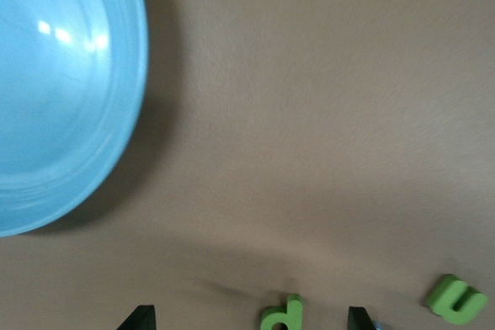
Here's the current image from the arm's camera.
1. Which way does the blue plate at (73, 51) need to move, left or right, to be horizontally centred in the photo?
right
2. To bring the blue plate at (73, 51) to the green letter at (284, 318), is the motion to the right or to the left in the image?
right
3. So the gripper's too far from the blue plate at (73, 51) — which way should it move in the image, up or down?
up
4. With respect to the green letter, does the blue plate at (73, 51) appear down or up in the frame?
up
